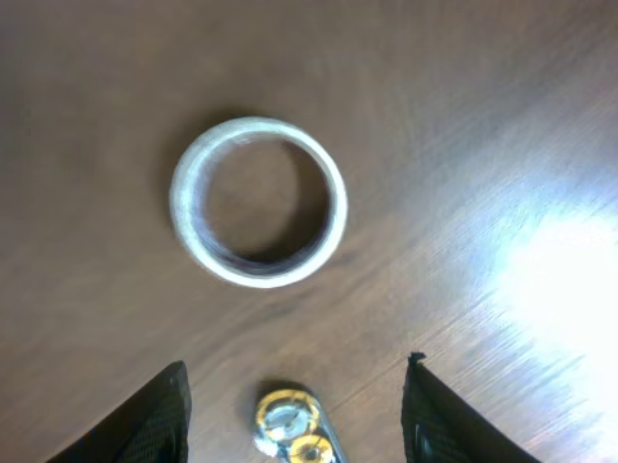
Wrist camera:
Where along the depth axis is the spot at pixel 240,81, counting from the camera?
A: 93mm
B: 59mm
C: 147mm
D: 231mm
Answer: D
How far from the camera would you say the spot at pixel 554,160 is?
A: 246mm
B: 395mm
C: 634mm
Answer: A
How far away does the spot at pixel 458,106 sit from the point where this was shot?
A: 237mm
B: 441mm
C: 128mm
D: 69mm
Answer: A
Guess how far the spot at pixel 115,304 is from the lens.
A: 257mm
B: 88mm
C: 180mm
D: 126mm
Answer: A
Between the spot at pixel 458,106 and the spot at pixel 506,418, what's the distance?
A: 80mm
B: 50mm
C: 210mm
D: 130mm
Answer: C
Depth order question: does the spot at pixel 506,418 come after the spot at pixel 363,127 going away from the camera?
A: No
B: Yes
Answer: B
